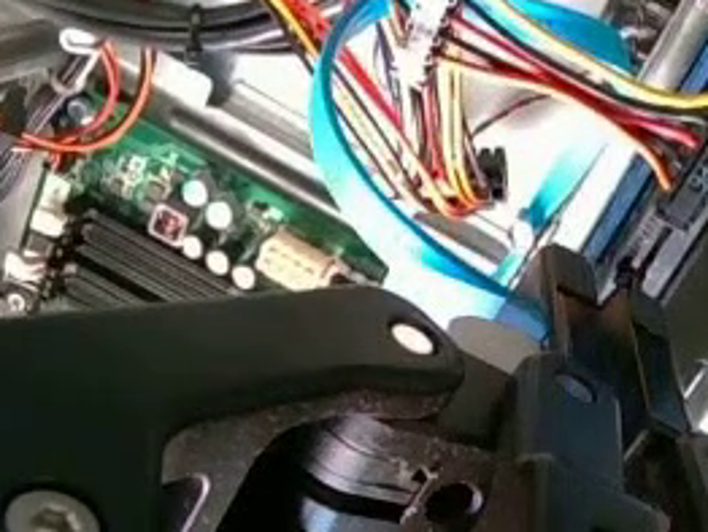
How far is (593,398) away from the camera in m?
0.12

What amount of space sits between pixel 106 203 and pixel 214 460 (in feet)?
0.89

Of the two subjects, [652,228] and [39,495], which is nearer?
[39,495]

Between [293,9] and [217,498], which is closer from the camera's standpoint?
[217,498]

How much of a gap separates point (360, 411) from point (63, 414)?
32 millimetres

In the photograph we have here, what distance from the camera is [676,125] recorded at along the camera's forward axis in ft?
0.53

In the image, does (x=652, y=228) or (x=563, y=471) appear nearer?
(x=563, y=471)

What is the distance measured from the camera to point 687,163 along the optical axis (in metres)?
0.16

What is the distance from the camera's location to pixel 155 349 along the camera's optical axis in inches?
3.77

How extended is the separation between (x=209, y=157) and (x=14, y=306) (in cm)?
9.2

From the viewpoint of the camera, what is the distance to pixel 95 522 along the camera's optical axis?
0.08 m

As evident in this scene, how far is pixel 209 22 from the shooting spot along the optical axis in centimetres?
28.6

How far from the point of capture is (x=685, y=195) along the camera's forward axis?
168 millimetres

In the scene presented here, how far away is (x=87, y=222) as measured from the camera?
352mm

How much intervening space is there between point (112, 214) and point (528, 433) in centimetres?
26.5

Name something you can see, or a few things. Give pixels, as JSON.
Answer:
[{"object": "light-blue data cable", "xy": [341, 155]}]

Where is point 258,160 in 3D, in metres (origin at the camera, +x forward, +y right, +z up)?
(0.344, -0.029, 0.032)

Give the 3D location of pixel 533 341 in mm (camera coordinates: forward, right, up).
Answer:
(136, 23, -10)
